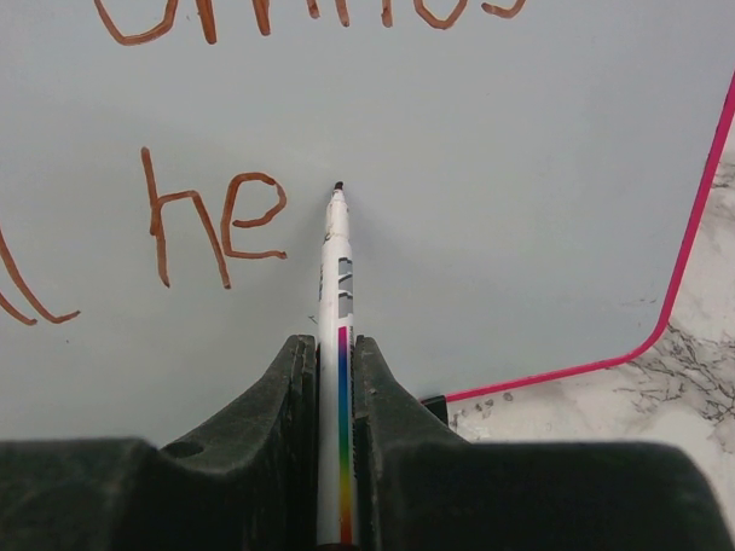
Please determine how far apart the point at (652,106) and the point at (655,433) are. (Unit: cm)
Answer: ~19.8 centimetres
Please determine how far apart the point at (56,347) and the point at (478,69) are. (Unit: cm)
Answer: ~20.2 centimetres
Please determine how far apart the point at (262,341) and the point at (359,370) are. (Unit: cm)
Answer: ~13.0 centimetres
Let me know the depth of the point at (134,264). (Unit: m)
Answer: ~0.204 metres
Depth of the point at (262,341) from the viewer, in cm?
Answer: ~23.6 centimetres
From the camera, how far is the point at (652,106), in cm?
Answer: ~20.5 centimetres
